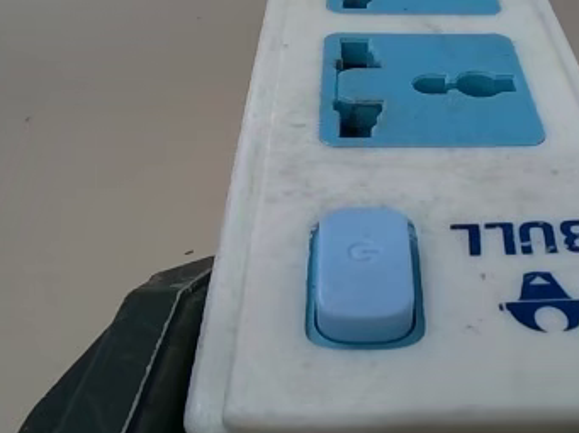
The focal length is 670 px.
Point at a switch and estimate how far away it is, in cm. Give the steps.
Location: (362, 264)
Edge pixels: (313, 275), (413, 275)
Size in pixels = 413 - 313 = 100 px
True size ≈ 1.0 cm
Distance from the camera = focal length × true size / size in pixels = 670 × 1.0 / 100 = 6.7 cm
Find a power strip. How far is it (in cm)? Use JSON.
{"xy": [452, 345], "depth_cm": 6.7}
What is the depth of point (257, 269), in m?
0.073
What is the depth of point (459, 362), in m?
0.065
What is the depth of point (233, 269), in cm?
7.3
